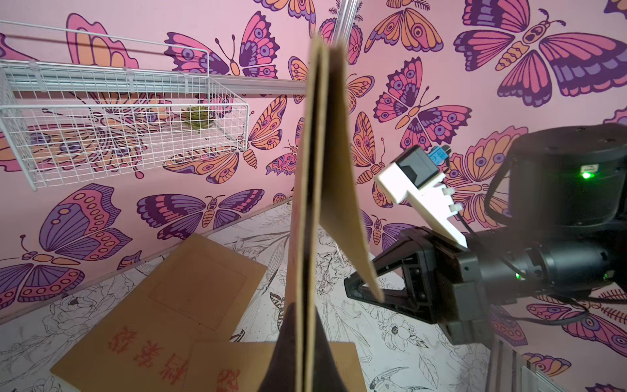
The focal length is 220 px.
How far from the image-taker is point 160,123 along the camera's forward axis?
449mm

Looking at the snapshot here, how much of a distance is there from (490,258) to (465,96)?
472 mm

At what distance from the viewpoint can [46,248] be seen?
40.4 centimetres

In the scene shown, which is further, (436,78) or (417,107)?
(417,107)

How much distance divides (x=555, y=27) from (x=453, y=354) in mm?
673

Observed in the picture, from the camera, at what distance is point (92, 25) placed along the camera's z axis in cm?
32.2

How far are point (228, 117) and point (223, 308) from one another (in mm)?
426

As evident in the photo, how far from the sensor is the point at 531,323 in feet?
1.752

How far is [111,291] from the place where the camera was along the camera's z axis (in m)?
0.468

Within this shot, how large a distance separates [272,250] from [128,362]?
14.36 inches

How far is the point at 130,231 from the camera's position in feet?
1.657

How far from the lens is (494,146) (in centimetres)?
49.6

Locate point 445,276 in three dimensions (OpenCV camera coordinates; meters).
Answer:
(0.115, 0.064, 0.178)

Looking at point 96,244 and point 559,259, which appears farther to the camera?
point 96,244

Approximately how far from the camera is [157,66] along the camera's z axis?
402 mm

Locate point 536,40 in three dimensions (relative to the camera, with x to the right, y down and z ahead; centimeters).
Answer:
(44.6, -27.2, 42.1)
